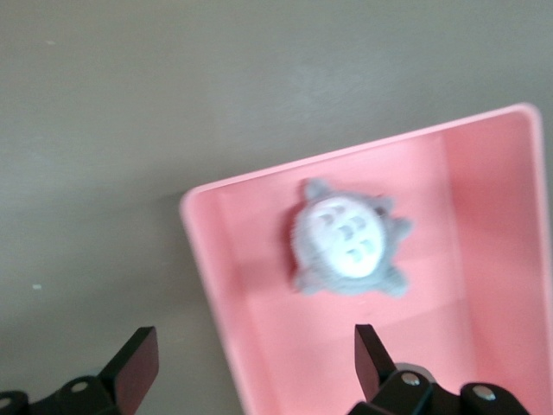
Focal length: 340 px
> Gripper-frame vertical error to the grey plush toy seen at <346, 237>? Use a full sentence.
In the eye-in-hand camera, the up/down gap between the gripper's aim and the grey plush toy seen at <346, 237> is 26 millimeters up.
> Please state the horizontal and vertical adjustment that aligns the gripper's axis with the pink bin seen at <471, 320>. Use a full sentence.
To center the pink bin seen at <471, 320> on the tool axis, the gripper moves 218 millimeters right and 80 millimeters down.
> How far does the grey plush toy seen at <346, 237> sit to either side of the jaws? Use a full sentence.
The left-right offset of the grey plush toy seen at <346, 237> with respect to the end effector is 65 millimeters right.
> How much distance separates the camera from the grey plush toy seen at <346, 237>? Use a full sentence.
From the lens, the grey plush toy seen at <346, 237> is about 260 millimeters away.
